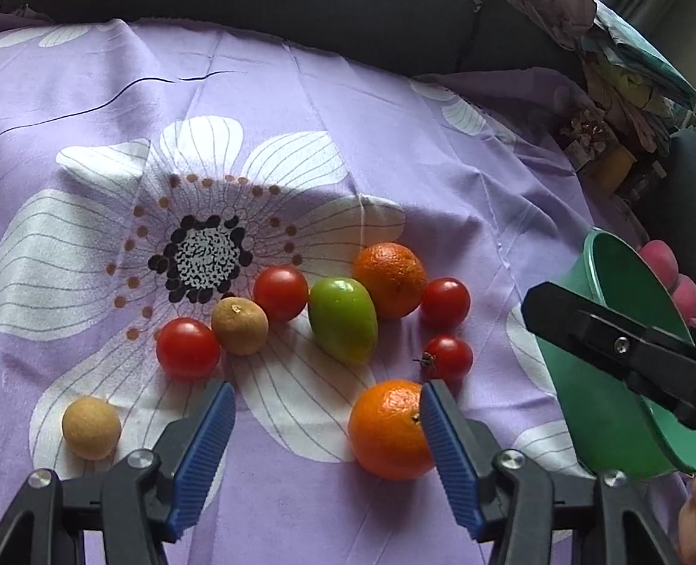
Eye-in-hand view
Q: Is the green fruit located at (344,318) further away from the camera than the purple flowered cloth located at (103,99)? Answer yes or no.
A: no
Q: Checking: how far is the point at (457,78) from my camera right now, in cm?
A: Close to 51 centimeters.
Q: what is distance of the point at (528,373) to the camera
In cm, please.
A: 20 centimeters from the camera.
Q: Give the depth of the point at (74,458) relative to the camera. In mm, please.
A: The camera is 104 millimeters from the point at (74,458).
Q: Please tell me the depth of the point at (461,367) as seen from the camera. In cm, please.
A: Close to 19 centimeters.
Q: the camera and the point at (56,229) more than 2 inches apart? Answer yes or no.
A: yes
